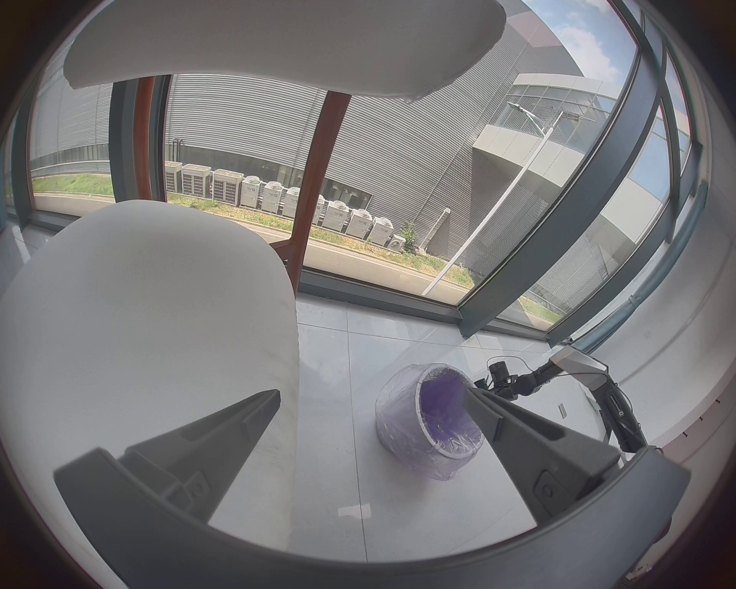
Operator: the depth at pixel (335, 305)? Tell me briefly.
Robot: Pixel (335, 305) appears at a camera distance of 746 mm.
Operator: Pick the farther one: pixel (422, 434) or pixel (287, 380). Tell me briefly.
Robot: Between pixel (422, 434) and pixel (287, 380), the more distant from the lens is pixel (422, 434).
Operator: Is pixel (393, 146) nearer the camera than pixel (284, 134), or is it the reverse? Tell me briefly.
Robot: Comparing pixel (393, 146) with pixel (284, 134), the nearer to the camera is pixel (284, 134).
